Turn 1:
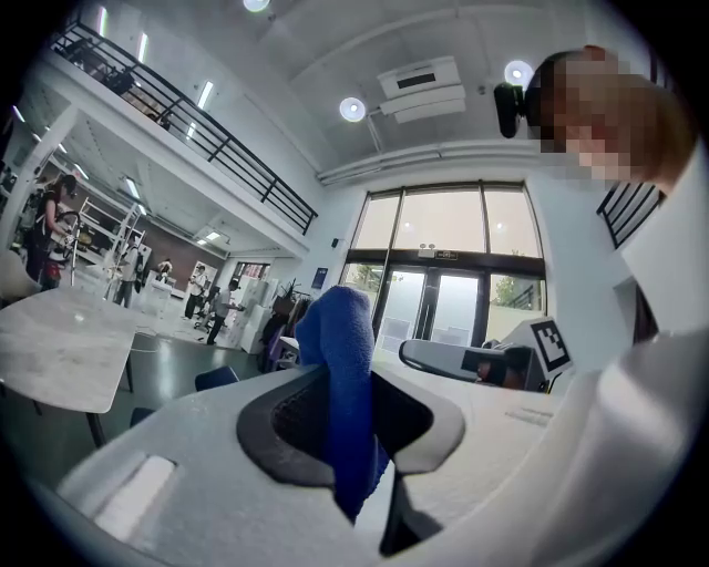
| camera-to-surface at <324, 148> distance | 4.02 m. |
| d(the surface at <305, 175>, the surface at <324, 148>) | 1.04 m. |
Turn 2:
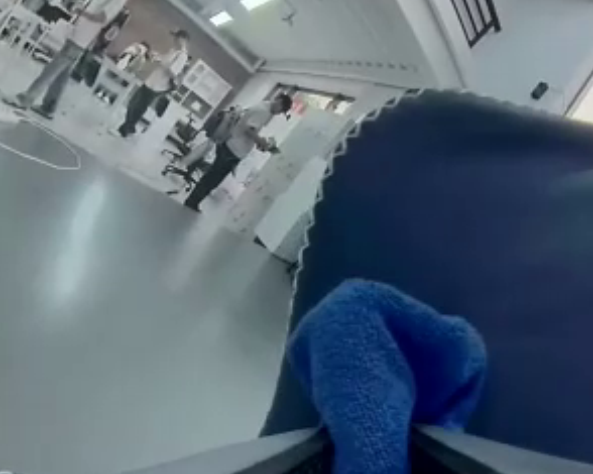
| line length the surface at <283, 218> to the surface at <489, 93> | 2.38 m. |
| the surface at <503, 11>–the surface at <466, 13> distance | 0.75 m. |
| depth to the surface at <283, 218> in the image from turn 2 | 2.93 m. |
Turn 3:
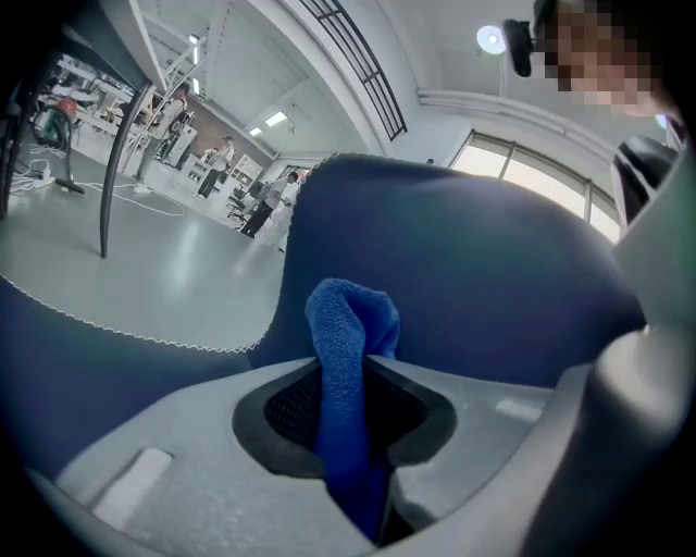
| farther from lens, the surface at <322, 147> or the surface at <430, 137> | The surface at <322, 147>. |
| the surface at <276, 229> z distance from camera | 3.28 m. |
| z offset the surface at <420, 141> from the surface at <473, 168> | 0.33 m. |
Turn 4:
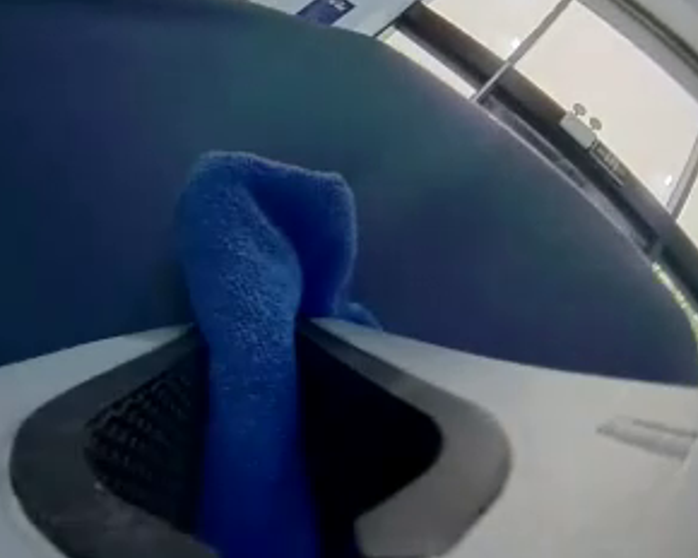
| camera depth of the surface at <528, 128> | 2.44 m. |
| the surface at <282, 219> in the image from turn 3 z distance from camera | 3.29 m. |
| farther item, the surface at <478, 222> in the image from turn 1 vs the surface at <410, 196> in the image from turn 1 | The surface at <410, 196> in the image from turn 1. |
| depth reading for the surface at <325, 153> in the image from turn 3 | 4.00 m. |
